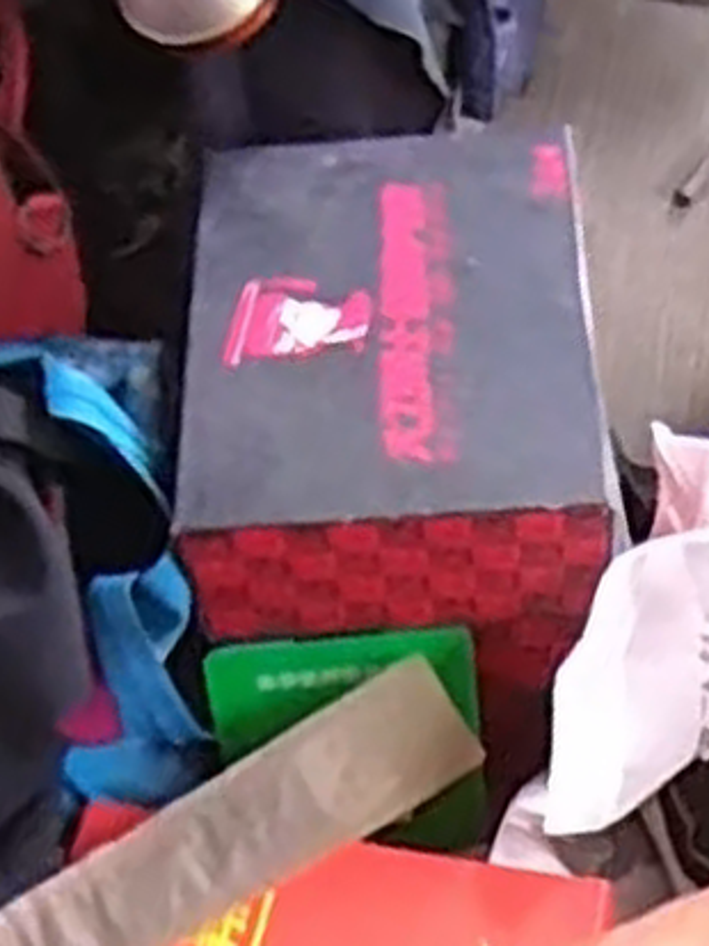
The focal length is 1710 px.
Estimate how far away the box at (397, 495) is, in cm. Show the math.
Opposite edges: (490, 130), (490, 784)
True size ≈ 28.8 cm
Apparent size = 784 − 130 = 654 px
Distance = focal length × true size / apparent size = 1710 × 28.8 / 654 = 75.3 cm
